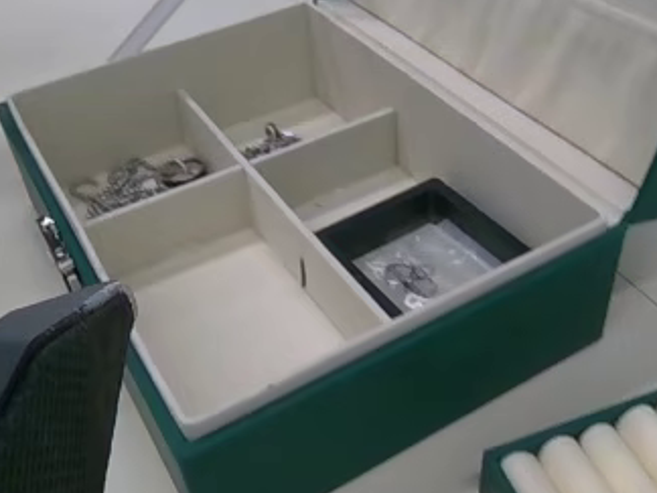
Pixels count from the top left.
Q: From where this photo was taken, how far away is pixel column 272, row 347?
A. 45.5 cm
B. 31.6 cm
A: B
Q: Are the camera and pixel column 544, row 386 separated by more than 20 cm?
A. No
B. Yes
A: B
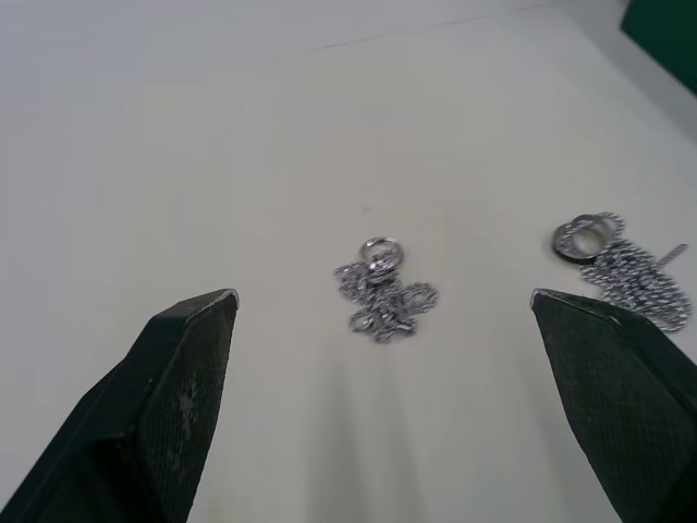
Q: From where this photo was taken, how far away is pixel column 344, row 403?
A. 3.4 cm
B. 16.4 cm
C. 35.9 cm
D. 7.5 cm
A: B
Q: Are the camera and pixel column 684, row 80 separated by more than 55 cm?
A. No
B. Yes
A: A
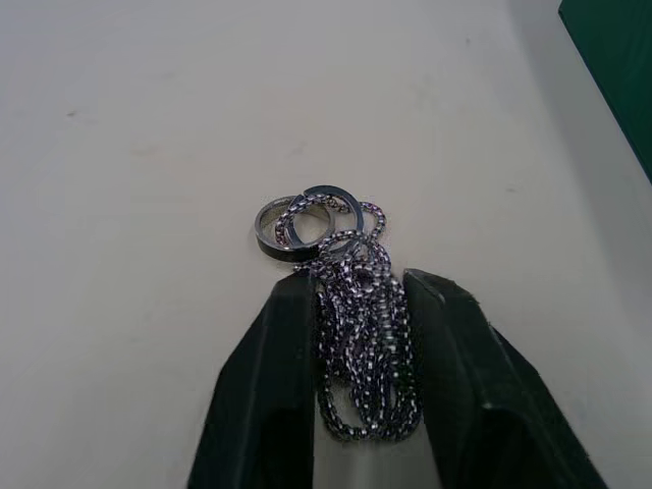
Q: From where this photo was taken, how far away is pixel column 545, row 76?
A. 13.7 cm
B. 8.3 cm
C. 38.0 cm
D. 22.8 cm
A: A
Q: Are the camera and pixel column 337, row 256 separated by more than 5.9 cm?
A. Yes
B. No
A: A
